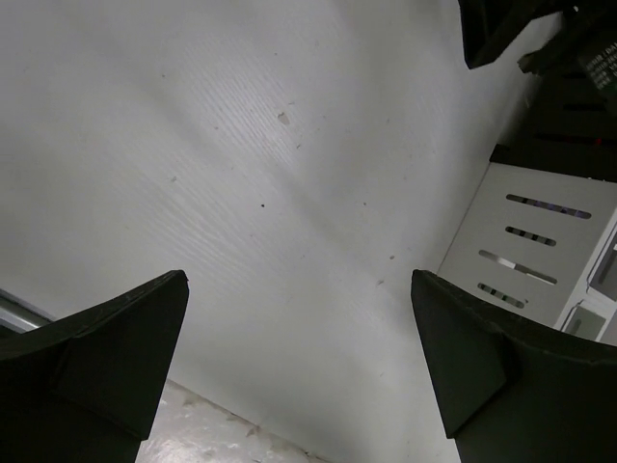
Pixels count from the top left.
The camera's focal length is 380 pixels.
Now find how far point [489, 157] is from point [332, 296]. Use inches. Format: JSON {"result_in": 8.9}
Estimate the camera's range to point [332, 296]. Use inches. Format: JSON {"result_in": 13.8}
what depth is point [543, 57] at
Use inches. Format: JSON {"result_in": 9.3}
How much distance lies between point [543, 57] and point [511, 346], point to point? Use inches. Format: JSON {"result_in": 9.3}
If I'm looking through this camera, how far away is point [511, 346]? Use inches. Format: JSON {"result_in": 3.0}
Out of point [251, 300] and point [489, 157], which is closer in? Format: JSON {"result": "point [251, 300]"}
Could you estimate how far point [469, 309] is from the camera? Use inches. Format: JSON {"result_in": 3.9}
